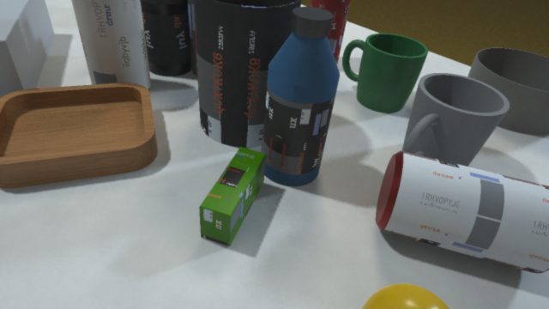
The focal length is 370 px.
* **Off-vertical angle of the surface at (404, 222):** 1 degree
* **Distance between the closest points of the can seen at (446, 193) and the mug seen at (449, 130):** 1.4 centimetres
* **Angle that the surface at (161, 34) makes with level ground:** 90 degrees
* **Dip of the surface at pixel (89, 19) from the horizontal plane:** 90 degrees
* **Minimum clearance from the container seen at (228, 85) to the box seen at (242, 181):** 4.3 centimetres
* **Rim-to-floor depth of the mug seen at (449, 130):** 7.8 centimetres
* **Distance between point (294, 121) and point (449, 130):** 14.5 centimetres
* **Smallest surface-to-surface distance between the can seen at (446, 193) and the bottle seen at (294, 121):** 5.7 centimetres
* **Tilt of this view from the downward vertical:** 52 degrees
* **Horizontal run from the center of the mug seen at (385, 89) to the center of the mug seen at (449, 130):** 12.1 centimetres
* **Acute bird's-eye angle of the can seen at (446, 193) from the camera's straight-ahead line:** 78 degrees
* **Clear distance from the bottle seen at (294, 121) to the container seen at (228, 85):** 1.1 centimetres
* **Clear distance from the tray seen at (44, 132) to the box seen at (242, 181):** 8.2 centimetres
